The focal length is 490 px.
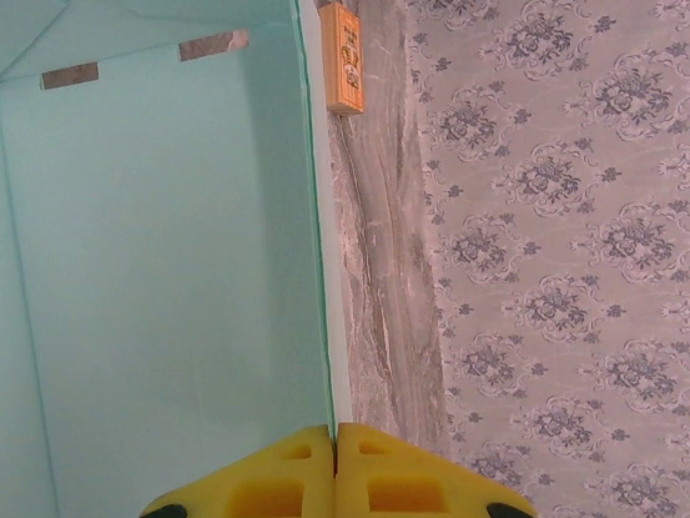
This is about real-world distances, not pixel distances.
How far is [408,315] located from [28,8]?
0.333 metres

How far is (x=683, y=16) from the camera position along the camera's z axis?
363mm

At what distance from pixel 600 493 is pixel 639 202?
0.272m

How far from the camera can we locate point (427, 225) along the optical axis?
48.3 centimetres

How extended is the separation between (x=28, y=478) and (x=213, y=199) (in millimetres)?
102

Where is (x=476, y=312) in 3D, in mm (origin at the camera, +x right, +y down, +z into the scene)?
(128, 53, 479)

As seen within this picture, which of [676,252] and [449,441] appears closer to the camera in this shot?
[676,252]

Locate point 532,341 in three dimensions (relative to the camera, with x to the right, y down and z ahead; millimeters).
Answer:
(175, 77, 460)

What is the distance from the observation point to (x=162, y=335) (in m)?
0.137

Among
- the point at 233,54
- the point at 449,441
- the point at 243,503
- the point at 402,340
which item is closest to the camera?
the point at 243,503

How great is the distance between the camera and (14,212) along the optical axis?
0.466 ft

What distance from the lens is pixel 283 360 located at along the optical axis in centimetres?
12.9

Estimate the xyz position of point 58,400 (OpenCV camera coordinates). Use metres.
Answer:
(-0.089, 0.044, 0.146)

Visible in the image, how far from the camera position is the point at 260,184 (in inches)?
5.01

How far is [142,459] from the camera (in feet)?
0.464

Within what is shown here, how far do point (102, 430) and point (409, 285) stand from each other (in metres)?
0.291

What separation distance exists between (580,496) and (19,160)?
52.5 cm

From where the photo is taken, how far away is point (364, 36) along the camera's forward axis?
1.145 ft

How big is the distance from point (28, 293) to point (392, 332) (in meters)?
0.268

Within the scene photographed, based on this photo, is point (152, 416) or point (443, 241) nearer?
point (152, 416)

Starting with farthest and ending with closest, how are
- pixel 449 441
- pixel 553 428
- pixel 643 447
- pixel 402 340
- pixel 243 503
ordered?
pixel 449 441
pixel 553 428
pixel 643 447
pixel 402 340
pixel 243 503

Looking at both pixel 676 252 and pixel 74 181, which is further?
pixel 676 252

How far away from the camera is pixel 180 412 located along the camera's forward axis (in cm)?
13.7
